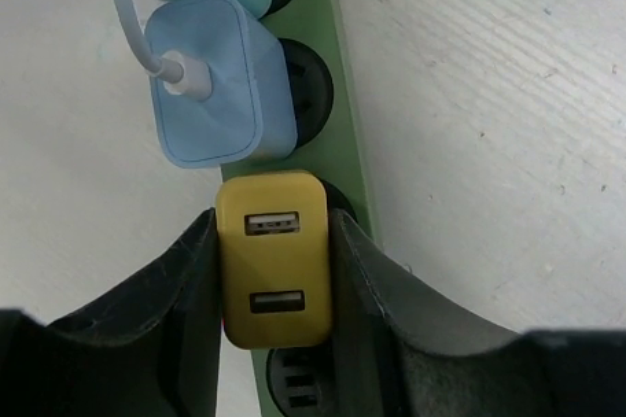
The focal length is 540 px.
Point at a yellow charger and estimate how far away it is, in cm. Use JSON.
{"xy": [273, 211], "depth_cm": 12.5}
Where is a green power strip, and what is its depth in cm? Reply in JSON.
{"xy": [331, 159], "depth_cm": 17.4}
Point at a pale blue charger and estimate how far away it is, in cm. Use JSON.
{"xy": [246, 121], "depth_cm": 13.9}
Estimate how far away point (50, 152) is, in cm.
24.3
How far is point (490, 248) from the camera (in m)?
0.202
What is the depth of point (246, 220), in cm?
12.5
